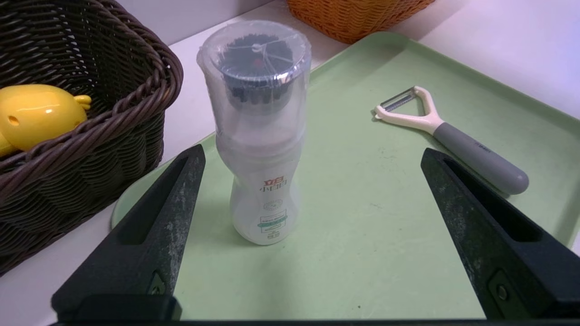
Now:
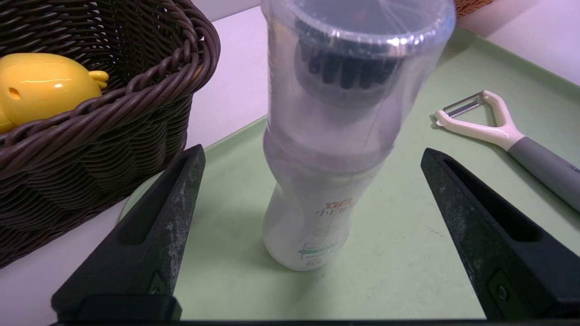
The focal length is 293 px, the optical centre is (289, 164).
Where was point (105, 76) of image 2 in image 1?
[88, 99]
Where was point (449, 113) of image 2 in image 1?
[386, 107]
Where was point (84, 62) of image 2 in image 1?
[66, 87]
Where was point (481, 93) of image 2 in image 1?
[412, 88]
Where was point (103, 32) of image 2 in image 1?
[81, 60]
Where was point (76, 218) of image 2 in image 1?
[74, 220]
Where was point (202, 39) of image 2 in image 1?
[168, 67]
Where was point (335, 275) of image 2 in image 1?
[293, 245]
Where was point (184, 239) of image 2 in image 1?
on the gripper
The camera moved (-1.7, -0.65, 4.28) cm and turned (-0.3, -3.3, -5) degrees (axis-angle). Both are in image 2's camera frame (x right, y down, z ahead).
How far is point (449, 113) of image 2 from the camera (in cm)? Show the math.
Same point in image 1: (386, 107)
Lens distortion: small
With the camera's turn undone = (386, 107) rotated by (0.3, 3.3, 5) degrees = (410, 114)
Disparity in x = 410 - 449 = -39 px
Pixels from centre = 410 - 289 = 121 px
Depth = (focal length * move right - pixels from centre * move ahead) / disparity = (293 * (-1.7) - 121 * 4.28) / (-39) = (-498.1 - 517.88) / (-39) = -1015.98 / (-39) = 26.1 cm
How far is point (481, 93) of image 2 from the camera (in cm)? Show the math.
Same point in image 1: (412, 88)
Lens distortion: small
With the camera's turn undone = (412, 88) rotated by (0.3, 3.3, 5) degrees = (439, 96)
Disparity in x = 439 - 481 = -42 px
Pixels from centre = 439 - 289 = 150 px
Depth = (focal length * move right - pixels from centre * move ahead) / disparity = (293 * (-1.7) - 150 * 4.28) / (-42) = (-498.1 - 642) / (-42) = -1140.1 / (-42) = 27.1 cm
